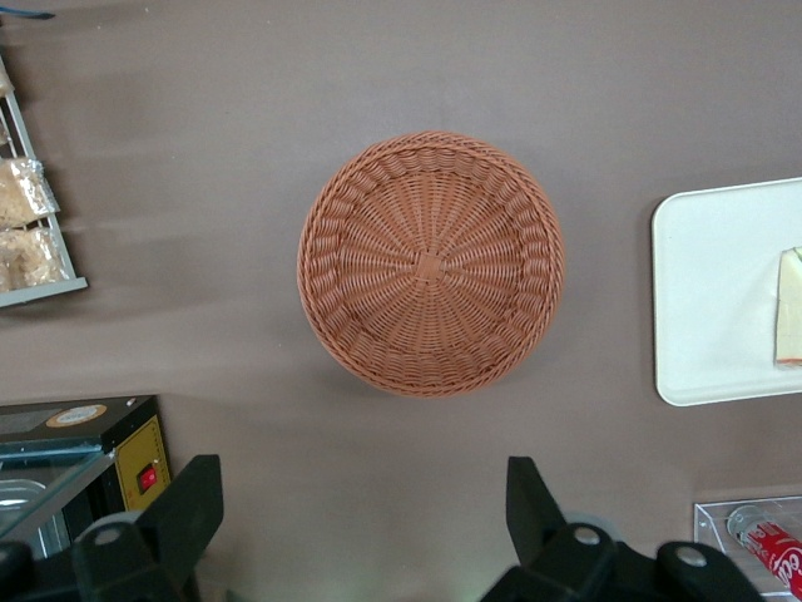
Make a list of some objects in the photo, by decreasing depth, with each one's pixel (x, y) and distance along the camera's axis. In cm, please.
clear plastic tray: [709, 518], 64.6 cm
red soda can: [751, 527], 62.4 cm
white rectangular tray: [716, 252], 57.9 cm
brown wicker basket: [431, 264], 57.6 cm
plastic-wrapped bread: [34, 253], 55.2 cm
plastic-wrapped bread: [26, 197], 53.6 cm
black and yellow machine: [65, 467], 50.0 cm

